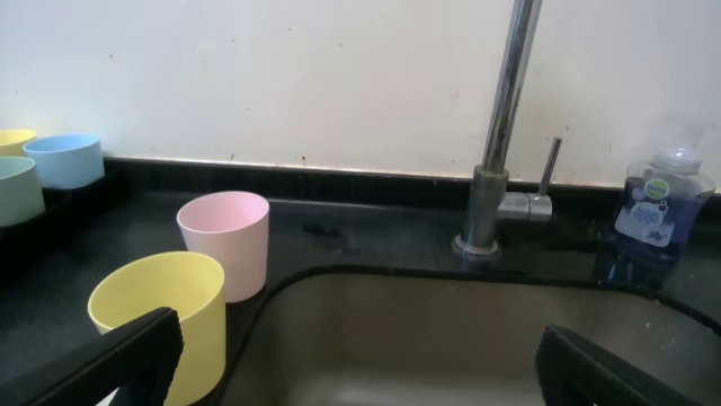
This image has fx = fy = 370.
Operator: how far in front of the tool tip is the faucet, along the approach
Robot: 0.284 m
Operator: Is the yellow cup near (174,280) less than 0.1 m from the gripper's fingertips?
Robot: No
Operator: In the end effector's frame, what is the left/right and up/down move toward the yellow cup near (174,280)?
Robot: Left 0.138 m, down 0.098 m
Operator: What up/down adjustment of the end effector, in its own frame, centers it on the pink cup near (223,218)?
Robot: Down 0.103 m
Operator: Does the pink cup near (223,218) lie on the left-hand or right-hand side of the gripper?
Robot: Left
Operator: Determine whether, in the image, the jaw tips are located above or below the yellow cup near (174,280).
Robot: Below
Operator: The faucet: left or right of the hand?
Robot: Right
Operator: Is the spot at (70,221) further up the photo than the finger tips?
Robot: Yes
